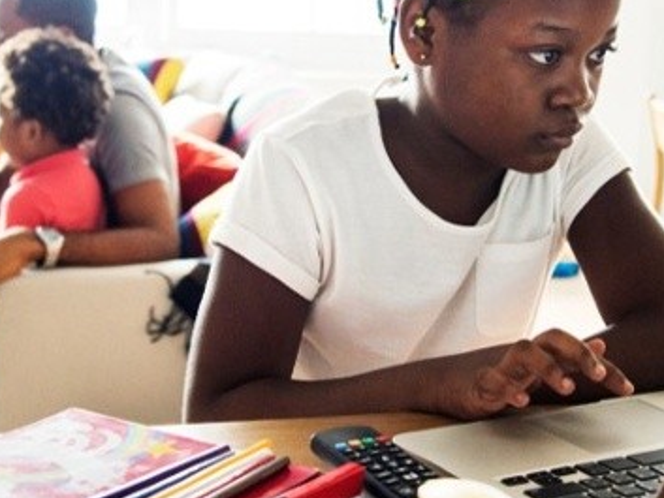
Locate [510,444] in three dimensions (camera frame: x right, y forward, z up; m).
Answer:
(0.13, 0.99, -0.14)

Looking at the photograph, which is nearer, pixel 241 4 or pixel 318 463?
pixel 318 463

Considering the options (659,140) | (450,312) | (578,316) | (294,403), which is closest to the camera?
(294,403)

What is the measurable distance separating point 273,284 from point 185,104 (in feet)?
6.99

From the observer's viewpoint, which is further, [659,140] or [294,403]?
[659,140]

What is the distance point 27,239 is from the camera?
81.4 inches

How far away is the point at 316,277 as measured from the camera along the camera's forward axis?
1298mm

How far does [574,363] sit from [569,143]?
29 centimetres

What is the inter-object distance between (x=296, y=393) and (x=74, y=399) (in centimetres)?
93

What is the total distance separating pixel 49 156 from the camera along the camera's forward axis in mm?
2357

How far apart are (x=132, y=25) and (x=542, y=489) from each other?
364cm

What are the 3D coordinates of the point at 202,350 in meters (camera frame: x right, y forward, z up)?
(-0.11, 1.22, -0.09)

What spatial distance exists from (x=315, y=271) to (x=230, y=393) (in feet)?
0.50

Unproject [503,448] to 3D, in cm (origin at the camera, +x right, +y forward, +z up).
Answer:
(12, 98, -14)

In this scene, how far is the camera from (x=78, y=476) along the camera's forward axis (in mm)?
892

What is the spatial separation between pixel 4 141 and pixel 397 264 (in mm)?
1214

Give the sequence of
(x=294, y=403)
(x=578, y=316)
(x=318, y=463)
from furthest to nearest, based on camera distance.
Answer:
(x=578, y=316) → (x=294, y=403) → (x=318, y=463)

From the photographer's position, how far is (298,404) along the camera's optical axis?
3.85 feet

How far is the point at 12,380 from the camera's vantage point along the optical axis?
6.60 feet

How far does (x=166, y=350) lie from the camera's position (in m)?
2.06

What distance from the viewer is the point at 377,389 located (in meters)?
1.13

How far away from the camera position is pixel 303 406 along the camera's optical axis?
117 cm

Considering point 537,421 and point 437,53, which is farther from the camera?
point 437,53
